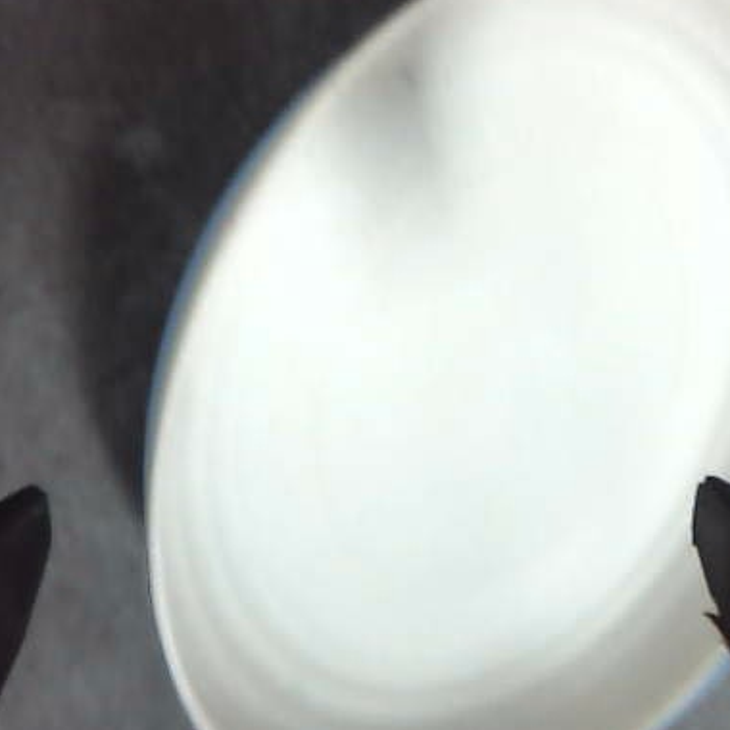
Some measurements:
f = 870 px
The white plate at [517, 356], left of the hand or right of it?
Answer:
right
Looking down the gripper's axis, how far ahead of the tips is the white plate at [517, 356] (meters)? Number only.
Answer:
0.086
